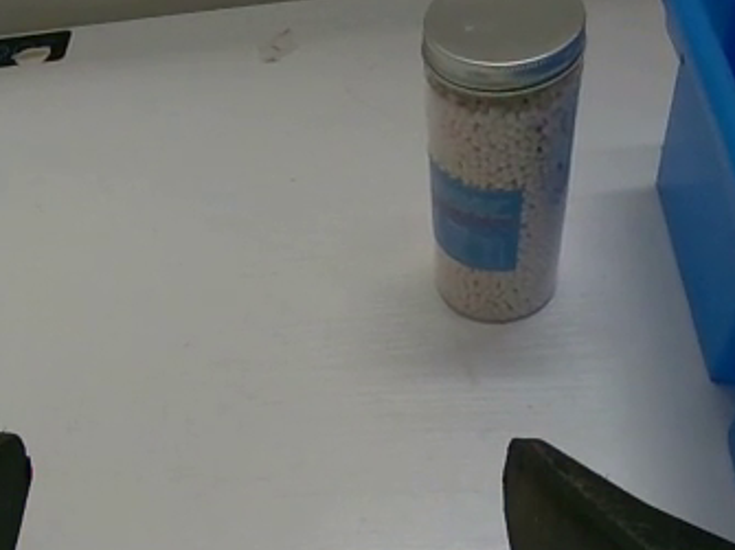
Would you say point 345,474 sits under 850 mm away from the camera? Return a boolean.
True
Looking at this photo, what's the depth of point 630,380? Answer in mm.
396 mm
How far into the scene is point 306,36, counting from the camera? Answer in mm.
585 mm
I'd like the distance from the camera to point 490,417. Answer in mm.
390 mm
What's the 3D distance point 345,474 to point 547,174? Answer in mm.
153 mm
